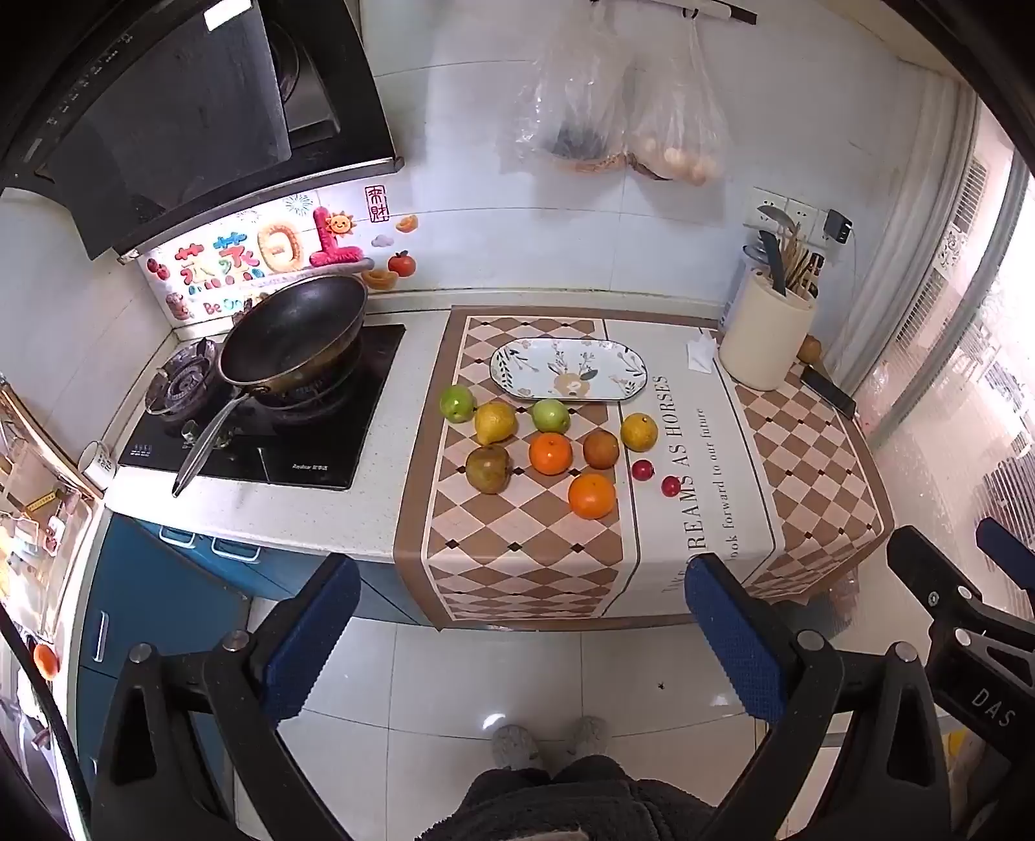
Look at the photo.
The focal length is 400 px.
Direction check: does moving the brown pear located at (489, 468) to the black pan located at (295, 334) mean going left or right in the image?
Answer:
left
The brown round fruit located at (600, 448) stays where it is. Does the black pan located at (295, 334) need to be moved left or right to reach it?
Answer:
right
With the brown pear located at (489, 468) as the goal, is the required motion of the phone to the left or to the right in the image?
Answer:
left
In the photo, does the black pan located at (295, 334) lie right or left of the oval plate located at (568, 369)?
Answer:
left
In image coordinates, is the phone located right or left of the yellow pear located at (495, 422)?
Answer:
right
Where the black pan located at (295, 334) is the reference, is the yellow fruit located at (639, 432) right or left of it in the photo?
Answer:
right
